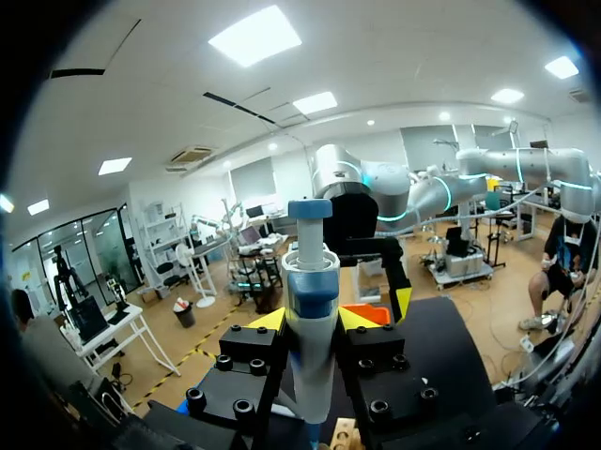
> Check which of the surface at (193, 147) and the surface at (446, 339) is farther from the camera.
The surface at (193, 147).
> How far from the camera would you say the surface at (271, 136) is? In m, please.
3.60 m.
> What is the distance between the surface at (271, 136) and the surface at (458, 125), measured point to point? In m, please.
5.09 m.
